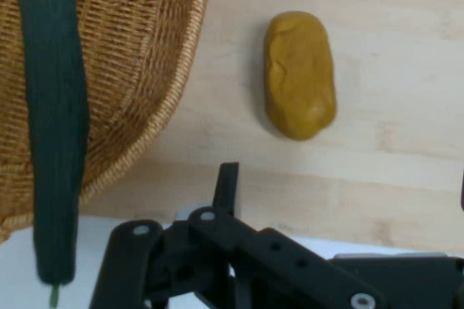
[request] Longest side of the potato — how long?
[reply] around 9.2cm
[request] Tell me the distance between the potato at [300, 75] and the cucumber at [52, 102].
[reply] around 15.8cm
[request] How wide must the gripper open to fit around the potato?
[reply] around 4.8cm
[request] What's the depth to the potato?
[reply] around 34.5cm
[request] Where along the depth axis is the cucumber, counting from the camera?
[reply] around 30.6cm
